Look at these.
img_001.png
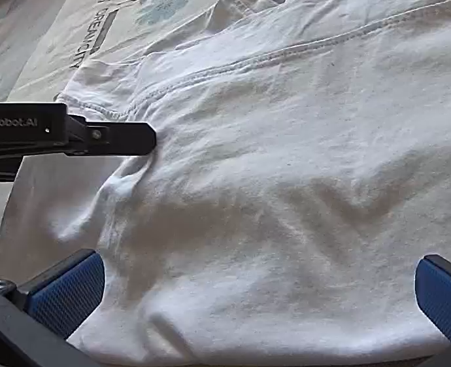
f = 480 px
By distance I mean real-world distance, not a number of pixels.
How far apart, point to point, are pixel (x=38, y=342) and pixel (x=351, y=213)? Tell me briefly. ~5.9in
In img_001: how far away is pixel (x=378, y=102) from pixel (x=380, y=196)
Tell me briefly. Close to 2.1in.
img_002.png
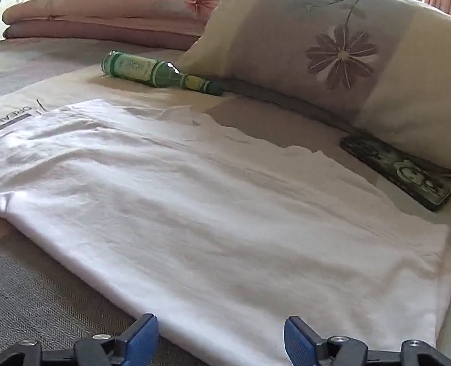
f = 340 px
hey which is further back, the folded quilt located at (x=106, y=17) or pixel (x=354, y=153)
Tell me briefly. The more distant is the folded quilt located at (x=106, y=17).
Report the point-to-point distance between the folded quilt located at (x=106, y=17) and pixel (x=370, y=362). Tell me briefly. My estimate is 43.6in.
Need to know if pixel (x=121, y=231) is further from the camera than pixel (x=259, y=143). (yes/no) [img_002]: No
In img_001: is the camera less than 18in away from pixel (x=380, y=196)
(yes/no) Yes
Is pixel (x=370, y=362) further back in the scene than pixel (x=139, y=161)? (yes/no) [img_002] No
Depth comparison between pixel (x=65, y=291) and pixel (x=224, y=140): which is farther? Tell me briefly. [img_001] Looks like pixel (x=224, y=140).
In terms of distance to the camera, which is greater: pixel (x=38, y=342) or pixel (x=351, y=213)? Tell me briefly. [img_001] Pixel (x=351, y=213).
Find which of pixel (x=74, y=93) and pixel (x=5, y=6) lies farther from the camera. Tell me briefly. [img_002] Pixel (x=5, y=6) sits farther back.
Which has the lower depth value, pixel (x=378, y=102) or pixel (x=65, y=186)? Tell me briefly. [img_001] Pixel (x=378, y=102), by the look of it.
